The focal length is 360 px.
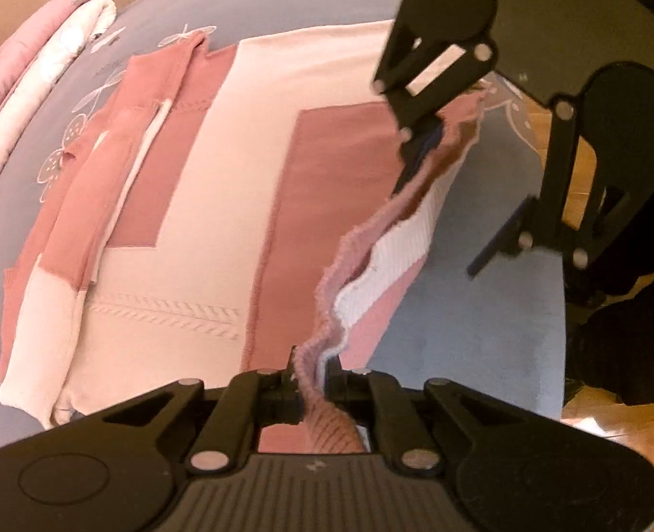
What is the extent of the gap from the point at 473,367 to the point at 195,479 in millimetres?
145

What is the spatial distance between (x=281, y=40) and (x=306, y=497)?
37.7 centimetres

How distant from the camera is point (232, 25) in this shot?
14.44 inches

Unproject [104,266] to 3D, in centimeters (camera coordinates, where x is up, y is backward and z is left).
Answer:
(0.0, -26.0, 19.0)

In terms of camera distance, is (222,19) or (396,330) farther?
(222,19)

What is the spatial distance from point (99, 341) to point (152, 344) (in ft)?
0.200

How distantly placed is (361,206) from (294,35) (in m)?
0.229

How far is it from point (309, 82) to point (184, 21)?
35.8 centimetres

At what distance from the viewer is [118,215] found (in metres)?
0.277

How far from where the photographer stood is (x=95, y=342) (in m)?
0.233

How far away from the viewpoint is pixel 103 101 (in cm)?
40.5

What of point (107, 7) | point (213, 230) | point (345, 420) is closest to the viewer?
point (345, 420)

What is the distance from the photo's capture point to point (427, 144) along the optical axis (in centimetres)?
15.2

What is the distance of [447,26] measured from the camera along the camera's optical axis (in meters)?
0.106

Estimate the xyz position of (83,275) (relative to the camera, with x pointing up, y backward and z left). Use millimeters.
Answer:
(-8, -254, 209)

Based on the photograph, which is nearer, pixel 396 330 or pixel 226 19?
pixel 396 330

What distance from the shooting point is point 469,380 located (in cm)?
15.9

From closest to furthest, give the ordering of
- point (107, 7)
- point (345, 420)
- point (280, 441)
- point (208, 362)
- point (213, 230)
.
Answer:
point (345, 420) → point (280, 441) → point (208, 362) → point (213, 230) → point (107, 7)

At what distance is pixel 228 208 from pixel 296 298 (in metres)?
0.088

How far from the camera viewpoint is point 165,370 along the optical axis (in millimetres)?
207

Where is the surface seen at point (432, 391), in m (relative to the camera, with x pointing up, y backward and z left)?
(-0.032, -0.085, -0.027)

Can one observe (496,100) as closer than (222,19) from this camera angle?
Yes

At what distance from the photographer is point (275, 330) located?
19.8cm
